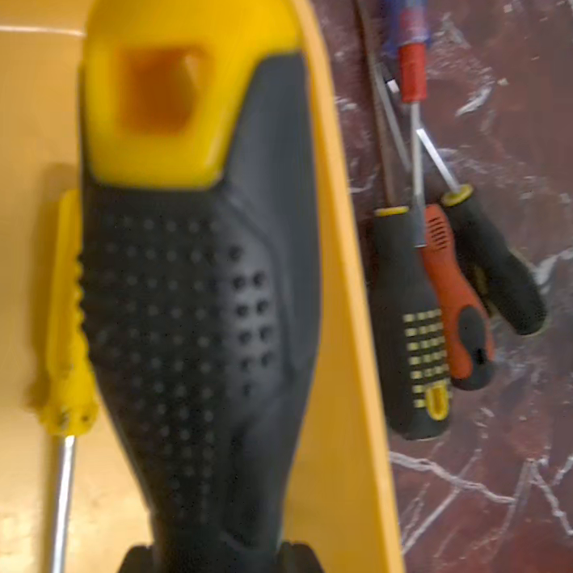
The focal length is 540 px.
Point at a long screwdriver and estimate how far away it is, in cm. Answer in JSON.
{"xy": [403, 298], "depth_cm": 23.1}
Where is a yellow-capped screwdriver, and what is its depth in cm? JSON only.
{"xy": [69, 413], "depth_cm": 15.7}
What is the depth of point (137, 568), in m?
0.084
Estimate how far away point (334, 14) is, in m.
0.238
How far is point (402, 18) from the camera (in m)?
0.240
